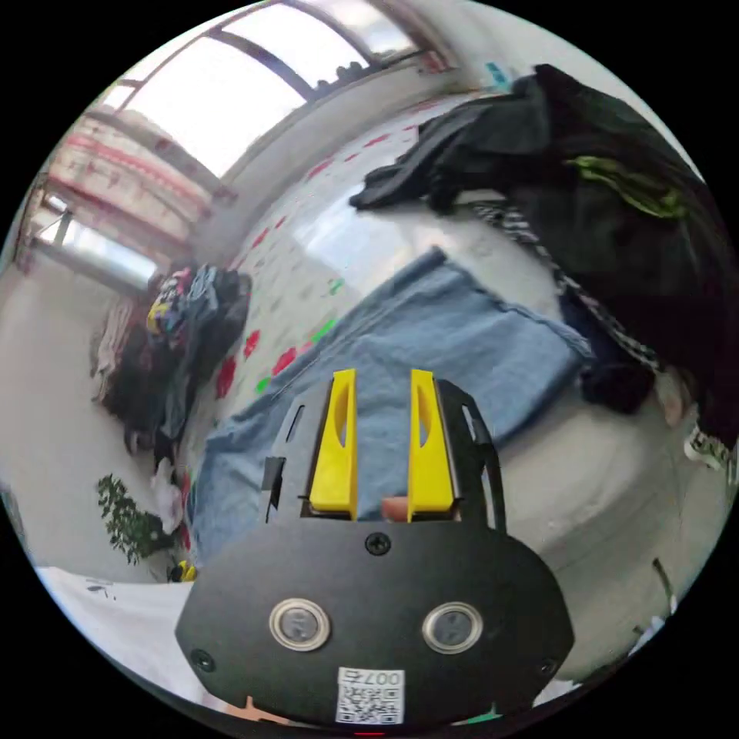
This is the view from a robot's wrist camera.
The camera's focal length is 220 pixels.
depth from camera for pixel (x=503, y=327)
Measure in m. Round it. 0.23 meters.
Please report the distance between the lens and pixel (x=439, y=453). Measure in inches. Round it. 3 inches.
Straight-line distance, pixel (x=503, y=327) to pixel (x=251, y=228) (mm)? 1736 millimeters.
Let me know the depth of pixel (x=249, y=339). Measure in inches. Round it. 23 inches.
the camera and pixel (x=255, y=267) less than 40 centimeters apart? No.
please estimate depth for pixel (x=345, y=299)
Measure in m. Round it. 0.39 meters.
